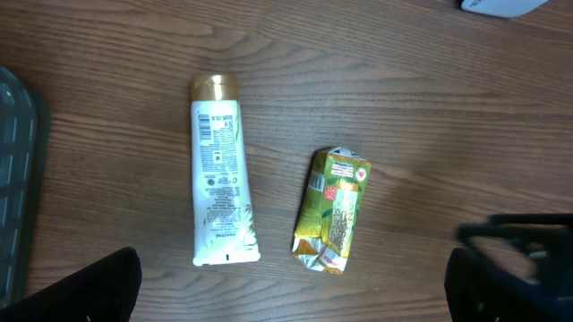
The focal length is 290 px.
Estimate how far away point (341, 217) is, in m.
0.313
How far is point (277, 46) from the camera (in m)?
0.333
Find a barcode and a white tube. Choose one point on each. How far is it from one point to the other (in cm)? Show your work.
Barcode: pixel (317, 178), depth ≈ 32.5 cm
White tube: pixel (226, 238), depth ≈ 32.4 cm
Gap in the image plane ≈ 12.2 cm
Depth gap = 32.5 - 32.4 = 0.1 cm
Distance = √(gap in the image plane² + depth gap²) = √(12.2² + 0.1²) = 12.2 cm
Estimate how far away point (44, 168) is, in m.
0.309
